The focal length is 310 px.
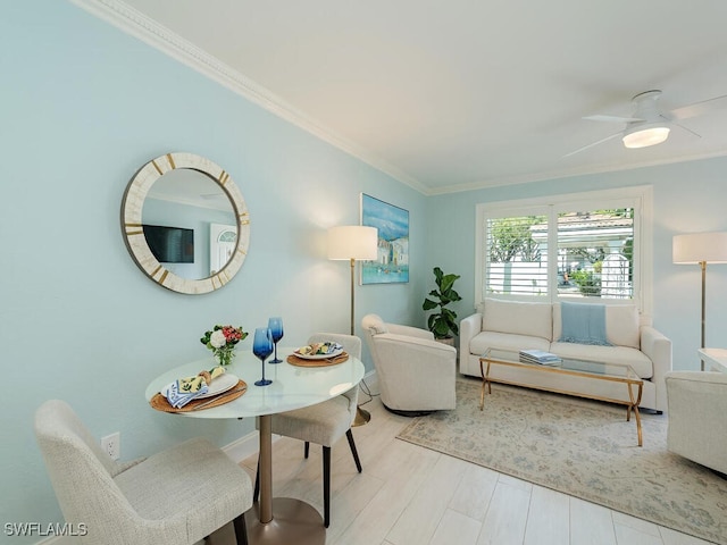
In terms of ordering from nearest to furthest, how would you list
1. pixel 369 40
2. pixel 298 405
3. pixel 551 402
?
pixel 298 405, pixel 369 40, pixel 551 402

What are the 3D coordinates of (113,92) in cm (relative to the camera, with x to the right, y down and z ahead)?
(-120, -86, 147)

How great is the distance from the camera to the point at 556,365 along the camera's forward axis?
2.60m

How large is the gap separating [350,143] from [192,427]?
2.62 meters

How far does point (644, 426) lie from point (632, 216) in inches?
90.1

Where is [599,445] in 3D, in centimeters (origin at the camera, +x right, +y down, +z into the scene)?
(168, 124, 220)

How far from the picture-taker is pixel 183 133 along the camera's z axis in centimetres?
175

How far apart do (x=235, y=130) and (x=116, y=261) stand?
1088 millimetres

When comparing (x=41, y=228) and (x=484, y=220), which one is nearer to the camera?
(x=41, y=228)

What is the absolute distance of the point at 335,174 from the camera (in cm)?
290

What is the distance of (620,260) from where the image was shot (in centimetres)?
355

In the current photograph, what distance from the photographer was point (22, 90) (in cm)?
123

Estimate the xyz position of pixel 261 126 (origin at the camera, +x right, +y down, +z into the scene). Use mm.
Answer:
(-723, -1038, 2193)

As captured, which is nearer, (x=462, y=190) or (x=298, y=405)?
(x=298, y=405)

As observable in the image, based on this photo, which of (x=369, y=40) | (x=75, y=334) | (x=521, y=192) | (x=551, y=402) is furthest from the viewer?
(x=521, y=192)

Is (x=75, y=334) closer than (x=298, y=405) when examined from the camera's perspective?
No

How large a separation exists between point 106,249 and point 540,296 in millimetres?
4324

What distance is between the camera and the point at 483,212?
436 centimetres

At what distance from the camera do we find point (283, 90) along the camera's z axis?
215cm

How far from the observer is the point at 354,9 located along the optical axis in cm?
149

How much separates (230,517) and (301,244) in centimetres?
183

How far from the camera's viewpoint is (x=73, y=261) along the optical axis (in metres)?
1.35

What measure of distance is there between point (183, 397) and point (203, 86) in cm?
176
